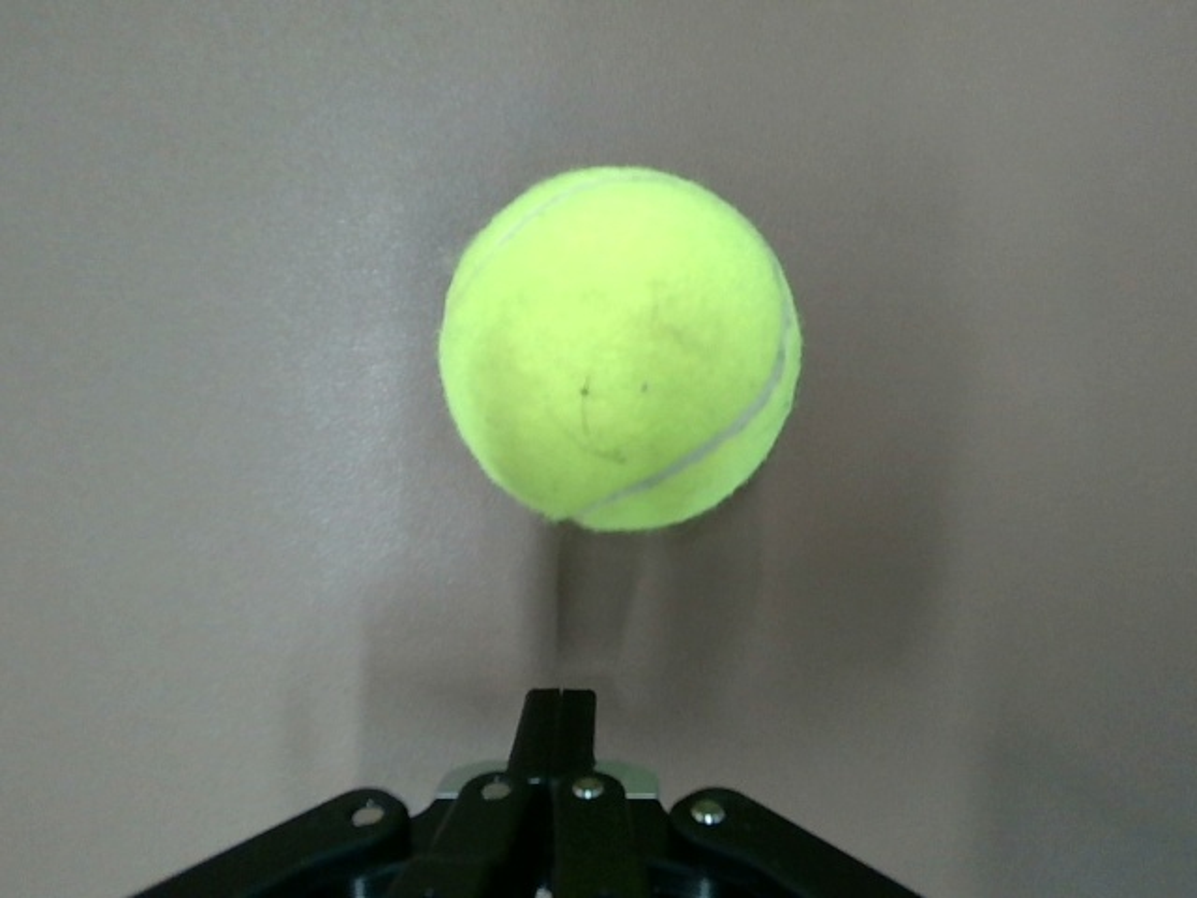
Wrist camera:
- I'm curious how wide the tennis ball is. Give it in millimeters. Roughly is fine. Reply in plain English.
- For the tennis ball, the width is 64 mm.
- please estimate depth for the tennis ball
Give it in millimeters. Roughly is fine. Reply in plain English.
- The camera's distance to the tennis ball comes out to 113 mm.
